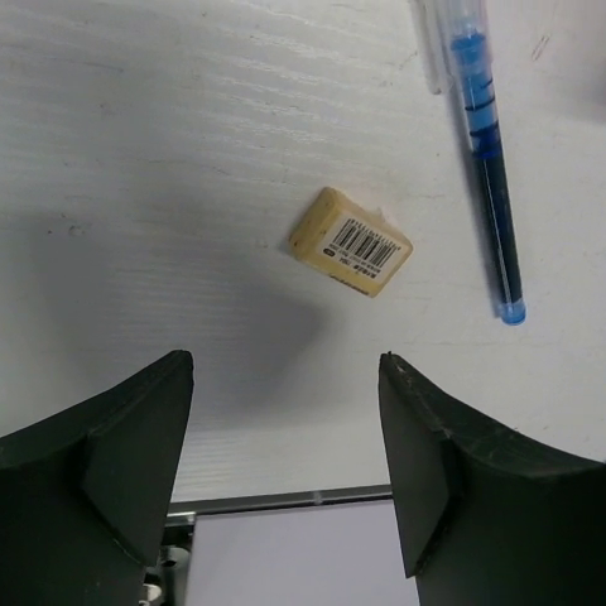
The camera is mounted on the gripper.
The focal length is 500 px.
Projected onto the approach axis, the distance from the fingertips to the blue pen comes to 5.9 centimetres.
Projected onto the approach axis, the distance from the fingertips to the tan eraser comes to 2.8 centimetres.
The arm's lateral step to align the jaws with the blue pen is 4.6 centimetres to the right.
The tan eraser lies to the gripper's right.
